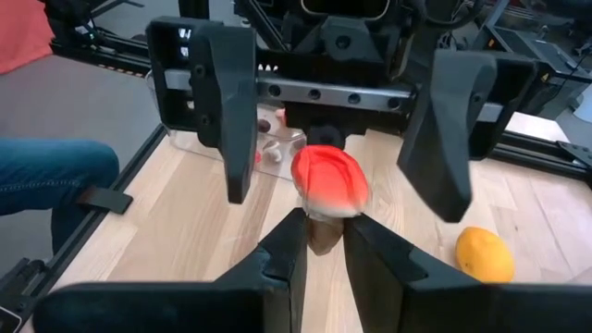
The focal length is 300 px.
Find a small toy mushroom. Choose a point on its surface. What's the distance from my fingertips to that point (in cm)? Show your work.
Where the fingertips would meet: pixel (328, 219), depth ≈ 10.9 cm
Small toy mushroom: pixel (327, 175), depth ≈ 9.2 cm
Ahead = object depth − fingertip depth = 9.2 − 10.9 = -1.7 cm
Right of the fingertips ≈ -0.2 cm
Down from the fingertips ≈ -1.6 cm
Straight-line distance = √(ahead² + right² + down²) = √((-1.7)² + (-0.2)² + (-1.6)²) = 2.3 cm
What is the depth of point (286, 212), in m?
0.40
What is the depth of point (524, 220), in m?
0.46
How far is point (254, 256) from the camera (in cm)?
6.8
